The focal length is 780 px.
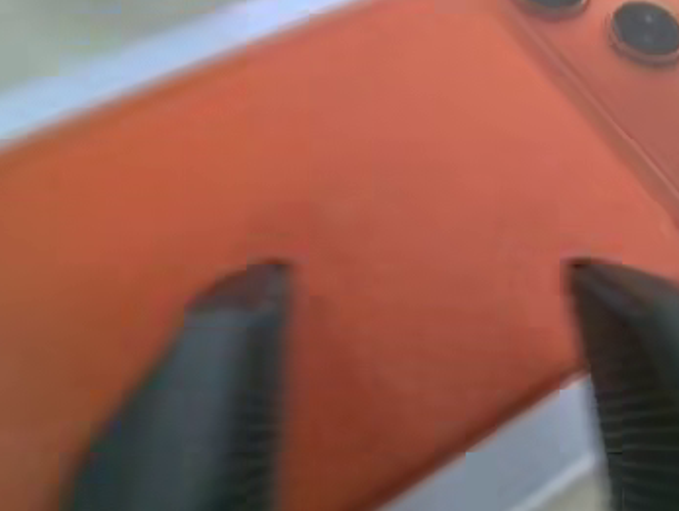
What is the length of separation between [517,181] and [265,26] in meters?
0.052

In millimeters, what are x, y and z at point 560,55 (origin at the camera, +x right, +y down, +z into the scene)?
(42, -38, 144)

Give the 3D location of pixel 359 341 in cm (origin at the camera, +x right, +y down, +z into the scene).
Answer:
(0.3, 1.2, 10.5)

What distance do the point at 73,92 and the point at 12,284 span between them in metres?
0.037

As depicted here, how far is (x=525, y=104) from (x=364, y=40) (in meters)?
0.032

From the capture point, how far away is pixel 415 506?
3.84 inches

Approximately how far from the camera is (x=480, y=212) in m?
0.115

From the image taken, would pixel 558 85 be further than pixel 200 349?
Yes

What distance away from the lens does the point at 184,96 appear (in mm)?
124

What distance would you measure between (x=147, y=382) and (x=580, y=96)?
0.332ft

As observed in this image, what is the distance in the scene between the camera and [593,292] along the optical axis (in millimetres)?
86

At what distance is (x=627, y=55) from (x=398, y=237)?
0.221ft

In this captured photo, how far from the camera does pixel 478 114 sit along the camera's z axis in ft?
0.418

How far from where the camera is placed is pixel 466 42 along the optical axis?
14.5cm

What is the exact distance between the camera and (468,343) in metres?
0.105

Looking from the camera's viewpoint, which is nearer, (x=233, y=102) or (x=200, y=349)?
(x=200, y=349)

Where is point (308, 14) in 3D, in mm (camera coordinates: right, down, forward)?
(-6, -46, 146)

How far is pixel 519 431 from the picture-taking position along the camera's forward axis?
0.101 m

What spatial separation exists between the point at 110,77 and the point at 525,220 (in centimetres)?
7.1

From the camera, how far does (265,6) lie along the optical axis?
149mm
